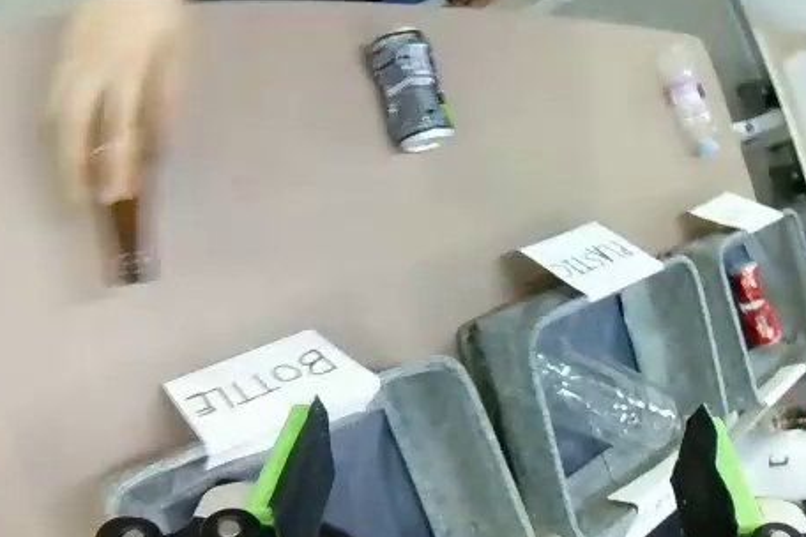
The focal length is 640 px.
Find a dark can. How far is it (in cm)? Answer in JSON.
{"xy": [405, 69], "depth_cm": 58.0}
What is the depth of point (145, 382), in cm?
43.2
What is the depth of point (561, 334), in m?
0.66
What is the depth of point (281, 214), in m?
0.53
